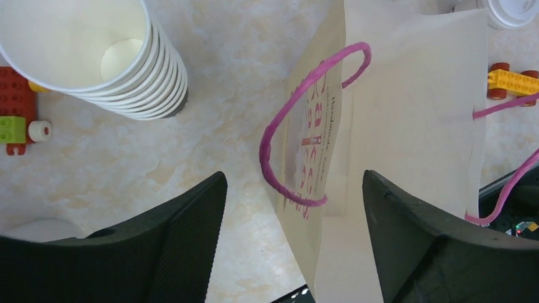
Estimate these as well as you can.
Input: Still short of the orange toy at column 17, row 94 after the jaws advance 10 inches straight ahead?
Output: No
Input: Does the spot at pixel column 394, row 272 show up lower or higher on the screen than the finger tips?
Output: Lower
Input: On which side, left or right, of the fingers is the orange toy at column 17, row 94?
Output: left
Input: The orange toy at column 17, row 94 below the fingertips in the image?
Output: No
